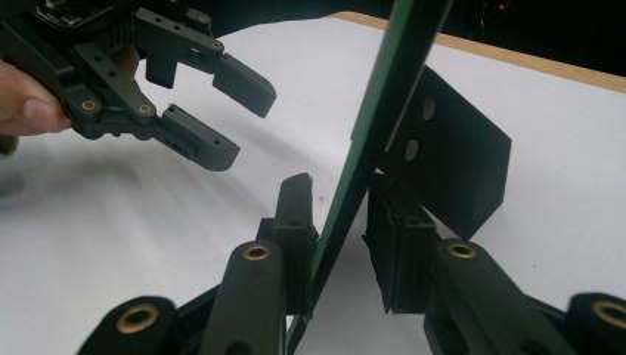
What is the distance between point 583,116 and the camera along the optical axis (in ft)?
0.911

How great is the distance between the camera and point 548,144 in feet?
0.828

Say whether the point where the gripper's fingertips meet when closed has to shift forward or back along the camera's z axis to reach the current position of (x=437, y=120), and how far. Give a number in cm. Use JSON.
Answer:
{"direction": "forward", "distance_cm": 4.2}

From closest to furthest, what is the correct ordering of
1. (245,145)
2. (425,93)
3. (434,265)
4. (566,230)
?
1. (434,265)
2. (425,93)
3. (566,230)
4. (245,145)

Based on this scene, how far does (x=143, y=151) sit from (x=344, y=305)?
8.38 inches

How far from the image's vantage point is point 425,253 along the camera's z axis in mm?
74

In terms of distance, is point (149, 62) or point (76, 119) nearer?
point (76, 119)

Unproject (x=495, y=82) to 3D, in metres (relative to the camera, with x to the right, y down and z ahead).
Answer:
(0.192, -0.100, 0.335)

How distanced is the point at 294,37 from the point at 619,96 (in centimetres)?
37.8

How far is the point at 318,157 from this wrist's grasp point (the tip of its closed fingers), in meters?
0.146

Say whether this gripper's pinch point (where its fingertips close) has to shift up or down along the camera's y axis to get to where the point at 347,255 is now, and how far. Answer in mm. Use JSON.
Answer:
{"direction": "down", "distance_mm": 39}

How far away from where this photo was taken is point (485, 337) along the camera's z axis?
0.048m

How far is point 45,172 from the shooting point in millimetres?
258

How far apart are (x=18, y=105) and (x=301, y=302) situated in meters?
0.168

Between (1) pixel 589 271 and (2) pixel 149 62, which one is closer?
(1) pixel 589 271

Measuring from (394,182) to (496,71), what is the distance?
1.095ft

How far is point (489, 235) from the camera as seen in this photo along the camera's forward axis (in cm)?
19.1

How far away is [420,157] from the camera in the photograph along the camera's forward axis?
151 mm

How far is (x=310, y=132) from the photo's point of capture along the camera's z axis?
0.284m

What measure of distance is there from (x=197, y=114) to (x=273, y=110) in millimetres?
76

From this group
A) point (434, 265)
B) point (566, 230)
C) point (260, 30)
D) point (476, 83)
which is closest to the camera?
point (434, 265)

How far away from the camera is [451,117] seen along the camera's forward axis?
0.162m

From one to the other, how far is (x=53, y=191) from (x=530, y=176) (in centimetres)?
35.2

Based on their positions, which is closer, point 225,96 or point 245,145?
point 245,145

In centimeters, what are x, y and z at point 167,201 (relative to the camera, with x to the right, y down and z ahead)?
(-10.3, 1.8, 22.7)

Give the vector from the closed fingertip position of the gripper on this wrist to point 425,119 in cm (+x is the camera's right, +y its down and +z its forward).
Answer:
(4.3, -3.3, 3.4)

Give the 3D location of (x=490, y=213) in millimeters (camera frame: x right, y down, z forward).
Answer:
(112, 23, 201)
